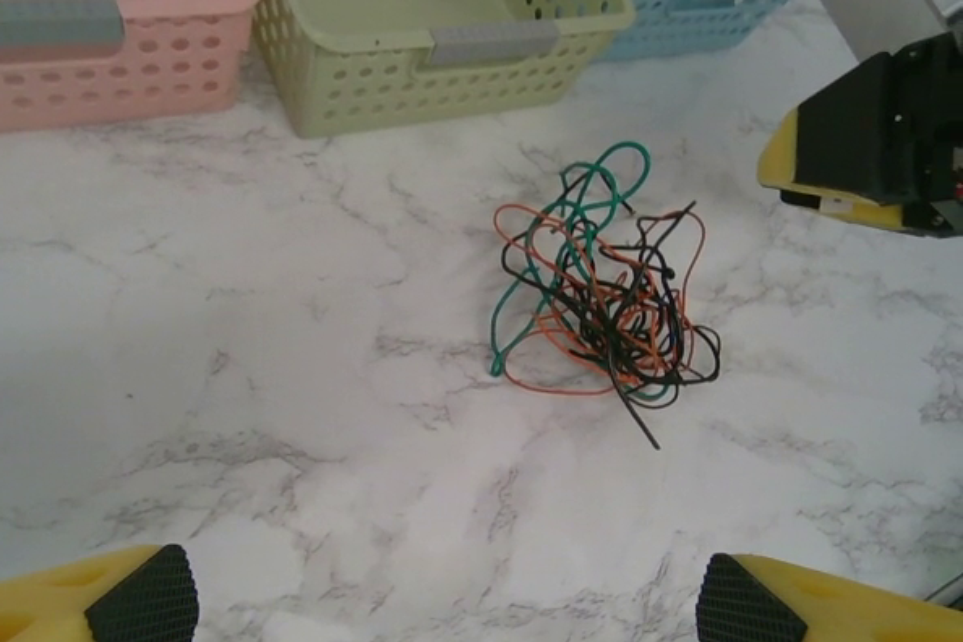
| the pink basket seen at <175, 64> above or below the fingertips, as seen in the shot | above |
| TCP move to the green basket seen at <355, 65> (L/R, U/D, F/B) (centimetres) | 5 to the left, 6 up, 29 forward |
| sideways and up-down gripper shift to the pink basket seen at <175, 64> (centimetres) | 14 to the left, 6 up |
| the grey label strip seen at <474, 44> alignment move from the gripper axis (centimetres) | 1 to the right, 7 up |
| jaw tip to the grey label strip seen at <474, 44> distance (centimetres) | 31 |
